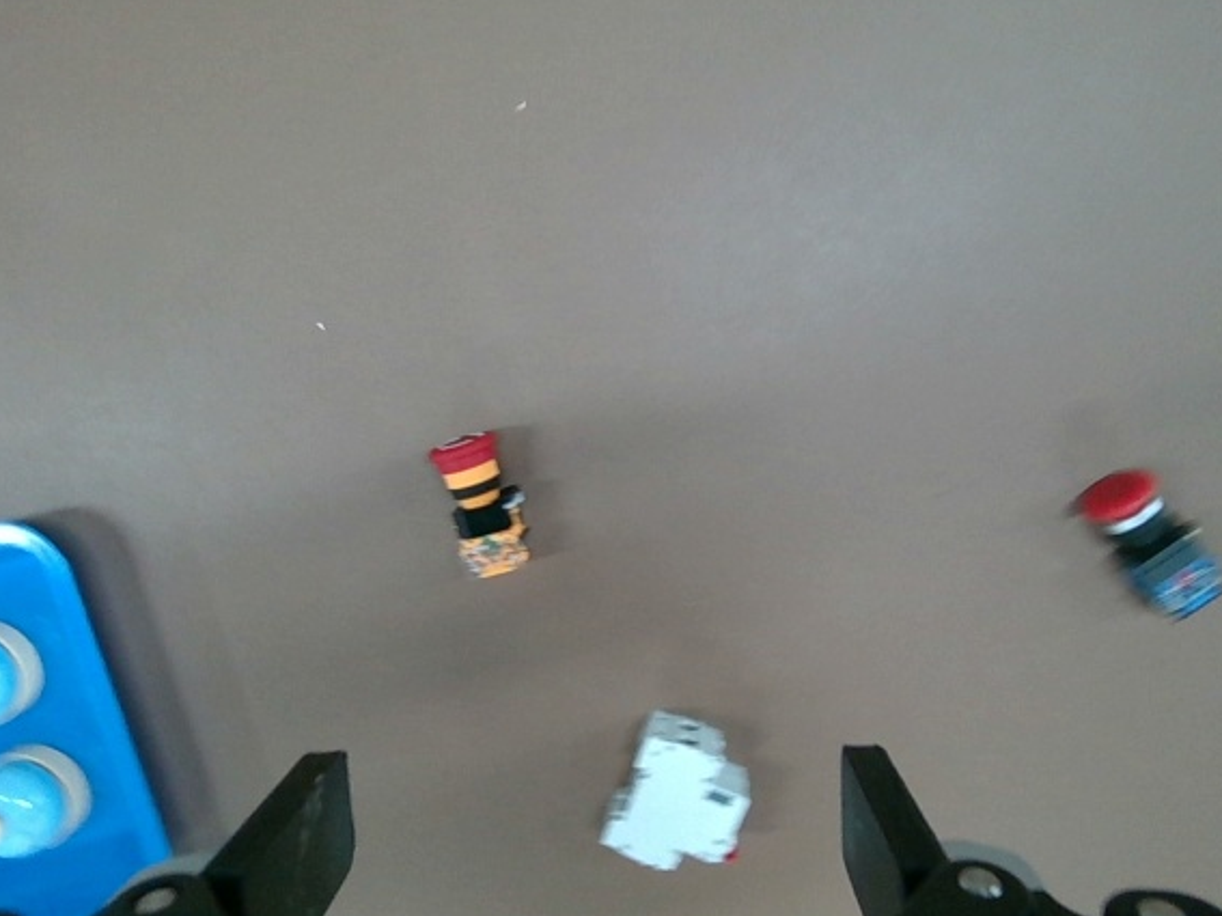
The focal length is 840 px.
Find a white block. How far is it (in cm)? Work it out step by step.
Position in the image: (679, 792)
Edges: (655, 870), (710, 725)
Size in pixels = √((710 - 655)² + (870 - 725)²) = 155 px
Physical size ≈ 8.7 cm
Distance from the camera = focal length × physical size / size in pixels = 840 × 8.7 / 155 = 47.1 cm
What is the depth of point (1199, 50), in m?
0.421
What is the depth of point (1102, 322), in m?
0.447
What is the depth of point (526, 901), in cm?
52.8
